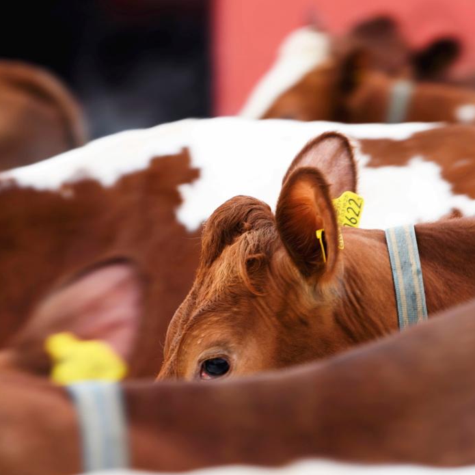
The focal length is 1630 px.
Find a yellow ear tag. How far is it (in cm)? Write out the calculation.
Location: (83, 359)
Endpoints: (47, 351), (127, 371)
Apparent size = √((127 - 47)² + (371 - 351)²) = 82 px
True size ≈ 6.5 cm
Depth = focal length × true size / apparent size = 1630 × 6.5 / 82 = 129.2 cm
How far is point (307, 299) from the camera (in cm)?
172.6
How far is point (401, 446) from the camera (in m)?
1.24
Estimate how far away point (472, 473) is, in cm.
123.3
